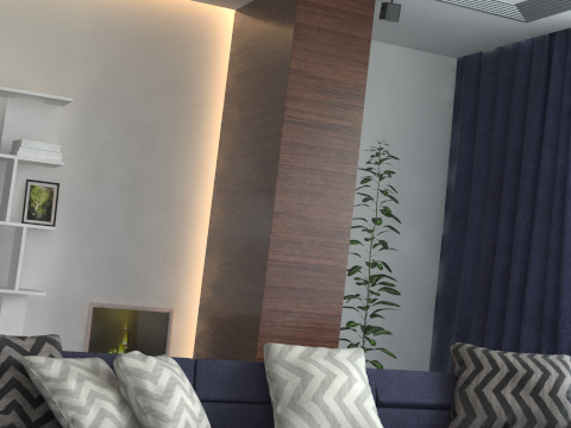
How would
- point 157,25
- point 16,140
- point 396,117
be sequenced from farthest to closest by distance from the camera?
point 396,117 > point 157,25 > point 16,140

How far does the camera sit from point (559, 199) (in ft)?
19.3

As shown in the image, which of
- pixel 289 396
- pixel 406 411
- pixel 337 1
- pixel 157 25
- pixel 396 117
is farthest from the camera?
pixel 396 117

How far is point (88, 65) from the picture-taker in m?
6.31

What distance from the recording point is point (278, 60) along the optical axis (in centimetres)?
569

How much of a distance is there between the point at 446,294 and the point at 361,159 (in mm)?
1054

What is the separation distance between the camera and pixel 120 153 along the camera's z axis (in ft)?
21.0

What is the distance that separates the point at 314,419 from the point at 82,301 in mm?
2483

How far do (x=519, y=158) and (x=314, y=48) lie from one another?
1.58 meters

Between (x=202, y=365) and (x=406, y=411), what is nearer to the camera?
(x=202, y=365)

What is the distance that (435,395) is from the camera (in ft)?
15.6

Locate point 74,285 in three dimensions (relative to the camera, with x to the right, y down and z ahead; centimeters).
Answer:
(-121, 41, 628)

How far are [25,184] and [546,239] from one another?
2995 mm

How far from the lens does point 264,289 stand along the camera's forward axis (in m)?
5.47

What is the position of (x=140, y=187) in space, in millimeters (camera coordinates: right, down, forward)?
(-855, -164, 6429)

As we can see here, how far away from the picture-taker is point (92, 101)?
632 centimetres

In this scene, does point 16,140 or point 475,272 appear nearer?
point 16,140

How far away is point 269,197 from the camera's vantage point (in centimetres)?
556

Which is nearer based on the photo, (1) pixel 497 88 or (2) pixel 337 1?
(2) pixel 337 1

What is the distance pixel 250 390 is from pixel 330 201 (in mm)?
1495

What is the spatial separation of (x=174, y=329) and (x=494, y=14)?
2676mm

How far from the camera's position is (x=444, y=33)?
21.1 feet

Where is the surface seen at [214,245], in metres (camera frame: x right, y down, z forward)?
(-0.41, 0.18, 6.30)
